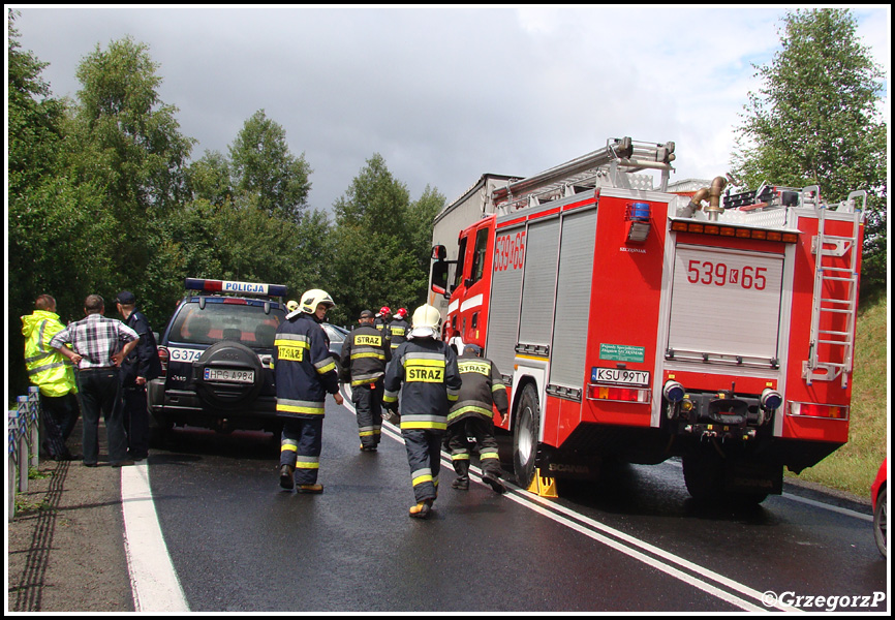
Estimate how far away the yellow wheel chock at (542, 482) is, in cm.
911.7
